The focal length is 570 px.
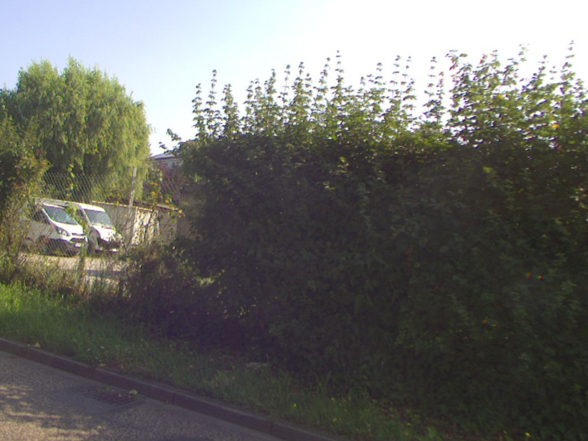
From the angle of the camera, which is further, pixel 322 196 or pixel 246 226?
pixel 246 226

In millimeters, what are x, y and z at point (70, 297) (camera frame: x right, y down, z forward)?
(-3332, 1113, 8069)

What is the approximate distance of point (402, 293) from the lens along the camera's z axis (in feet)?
18.9

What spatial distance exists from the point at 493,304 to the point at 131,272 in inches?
185

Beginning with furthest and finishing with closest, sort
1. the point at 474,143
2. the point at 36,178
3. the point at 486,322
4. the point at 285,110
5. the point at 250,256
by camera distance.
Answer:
the point at 36,178 → the point at 285,110 → the point at 250,256 → the point at 474,143 → the point at 486,322

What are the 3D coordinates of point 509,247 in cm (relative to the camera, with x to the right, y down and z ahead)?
(189, 24, 551)

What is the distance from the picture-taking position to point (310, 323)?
5.93 meters

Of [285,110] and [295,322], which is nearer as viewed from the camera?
[295,322]

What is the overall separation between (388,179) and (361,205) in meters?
0.36

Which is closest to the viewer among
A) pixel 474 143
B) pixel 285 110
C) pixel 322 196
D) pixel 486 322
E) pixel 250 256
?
pixel 486 322

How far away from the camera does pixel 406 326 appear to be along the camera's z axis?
5.71 m

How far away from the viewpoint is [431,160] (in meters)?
5.73

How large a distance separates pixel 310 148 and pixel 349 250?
45.4 inches

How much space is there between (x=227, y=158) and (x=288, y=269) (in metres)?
1.69

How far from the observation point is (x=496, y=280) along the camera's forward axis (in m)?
5.44

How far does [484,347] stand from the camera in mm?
5432

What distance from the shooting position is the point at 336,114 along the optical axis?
5912 mm

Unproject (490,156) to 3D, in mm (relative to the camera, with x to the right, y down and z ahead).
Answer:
(1735, -553, 5552)

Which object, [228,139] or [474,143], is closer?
[474,143]

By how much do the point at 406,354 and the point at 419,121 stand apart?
2335 mm

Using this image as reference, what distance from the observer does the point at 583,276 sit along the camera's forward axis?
5.19 m

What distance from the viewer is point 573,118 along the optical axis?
5378 millimetres

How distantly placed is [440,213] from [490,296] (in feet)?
2.90
